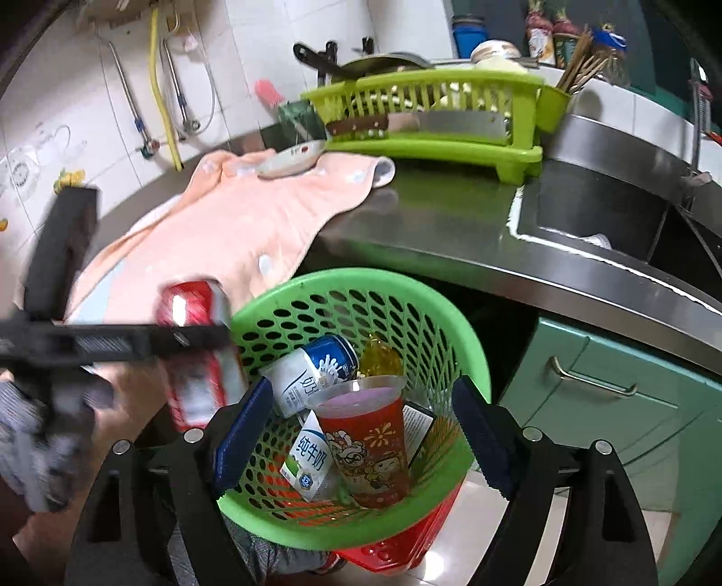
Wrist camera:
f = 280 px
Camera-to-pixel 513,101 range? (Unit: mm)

about 254 millimeters

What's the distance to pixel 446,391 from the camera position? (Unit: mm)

about 258 millimeters

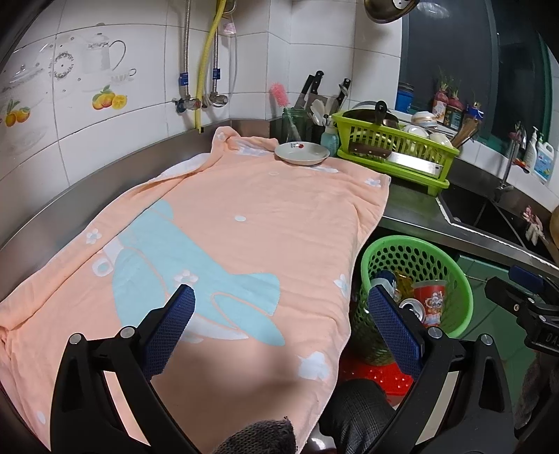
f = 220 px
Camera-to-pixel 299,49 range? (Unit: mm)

about 703 millimeters

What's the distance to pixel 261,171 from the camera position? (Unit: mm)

about 597 millimeters

